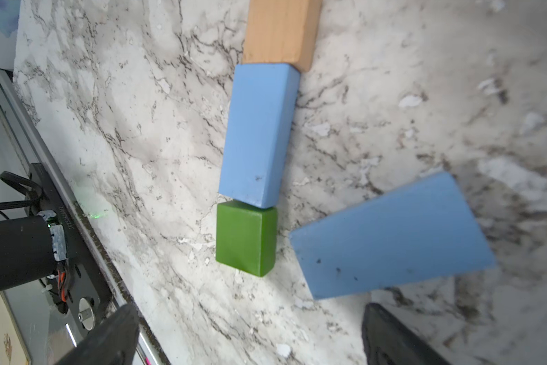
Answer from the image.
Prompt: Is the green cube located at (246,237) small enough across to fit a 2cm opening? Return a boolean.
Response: false

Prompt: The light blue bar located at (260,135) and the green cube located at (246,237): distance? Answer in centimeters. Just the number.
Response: 4.6

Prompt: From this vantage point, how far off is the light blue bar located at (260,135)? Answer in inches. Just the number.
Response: 4.3

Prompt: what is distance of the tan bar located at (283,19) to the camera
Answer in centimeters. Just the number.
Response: 9.8

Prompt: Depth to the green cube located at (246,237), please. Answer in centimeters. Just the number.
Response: 11.6

